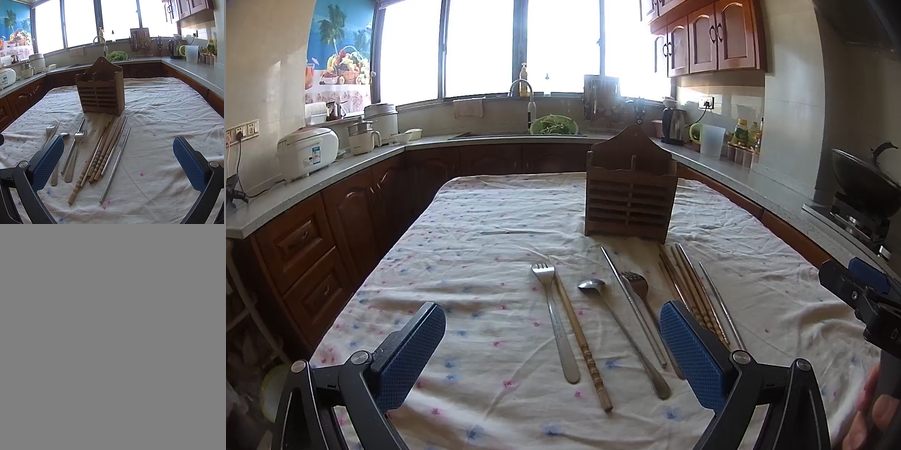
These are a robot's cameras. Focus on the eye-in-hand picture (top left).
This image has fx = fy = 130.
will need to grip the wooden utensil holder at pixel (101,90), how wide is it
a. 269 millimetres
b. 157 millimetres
b. 157 millimetres

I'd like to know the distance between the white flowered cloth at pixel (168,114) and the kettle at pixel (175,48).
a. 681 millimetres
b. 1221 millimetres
b. 1221 millimetres

